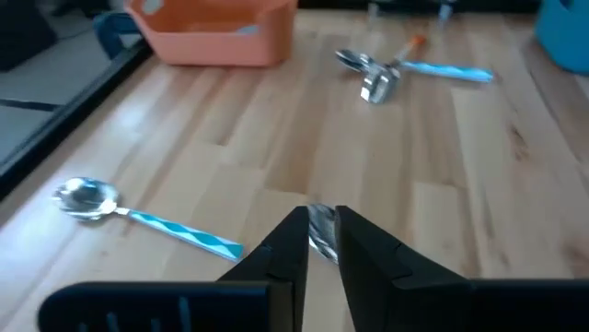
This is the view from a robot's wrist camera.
Q: To slide the light blue handle seen at <213, 243> away from the teal-and-white handle seen at <471, 74>, which way should I push it, left or right, from the camera's view?
A: Left.
Q: A rope from the camera is just long enough to reach the light blue handle seen at <213, 243>. Would it reach the teal-and-white handle seen at <471, 74> too?
A: No.
Q: If a robot wrongly reported which side of the teal-and-white handle seen at <471, 74> the light blue handle seen at <213, 243> is on, what did it report, left or right?
A: Right.
Q: A robot ignoring depth compares the image sizes of the teal-and-white handle seen at <471, 74> and the light blue handle seen at <213, 243>. Would it overestimate or underestimate the true size of the light blue handle seen at <213, 243> relative to the teal-and-white handle seen at <471, 74>?
A: Overestimate.
